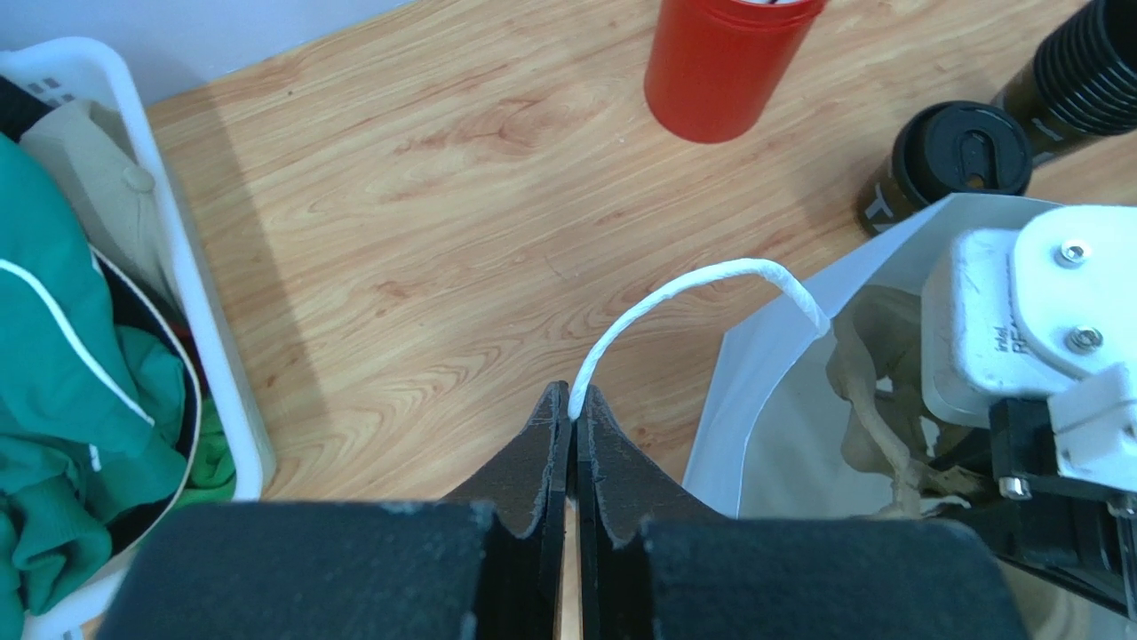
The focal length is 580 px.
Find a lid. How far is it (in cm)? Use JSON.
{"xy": [961, 145], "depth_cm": 37.4}
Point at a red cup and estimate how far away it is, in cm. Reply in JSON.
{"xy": [728, 41], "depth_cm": 36.7}
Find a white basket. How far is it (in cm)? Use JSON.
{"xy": [68, 68], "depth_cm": 38.1}
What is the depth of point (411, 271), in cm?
45.8
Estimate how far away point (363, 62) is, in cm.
49.6
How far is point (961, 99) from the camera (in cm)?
50.1
